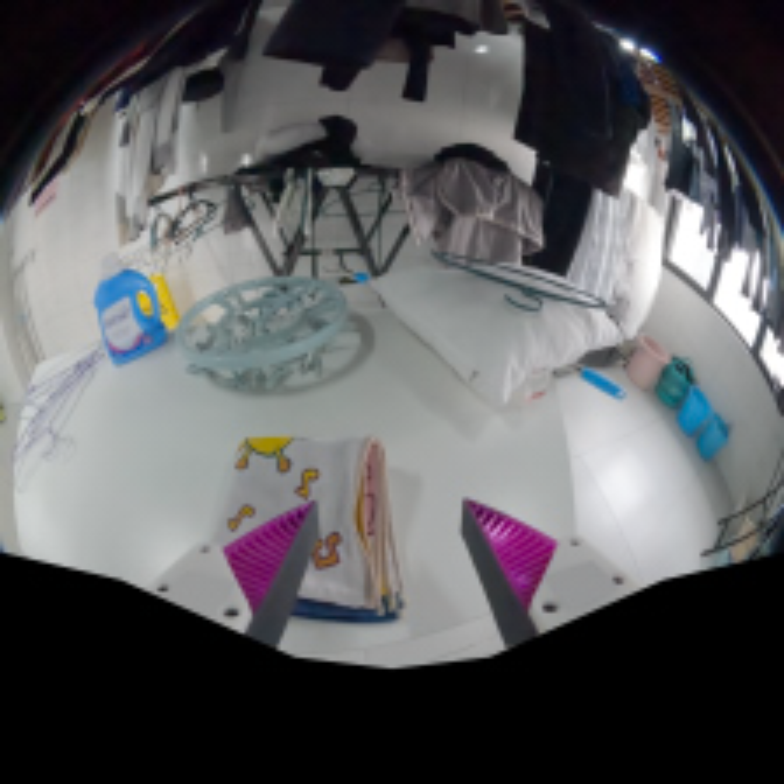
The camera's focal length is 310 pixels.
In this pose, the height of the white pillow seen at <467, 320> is 14 cm.
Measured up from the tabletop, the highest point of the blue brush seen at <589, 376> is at 2 cm.
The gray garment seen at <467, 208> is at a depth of 90 cm.
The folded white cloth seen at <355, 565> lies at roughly 22 cm from the camera.
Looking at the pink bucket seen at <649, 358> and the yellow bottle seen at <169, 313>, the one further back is the pink bucket.
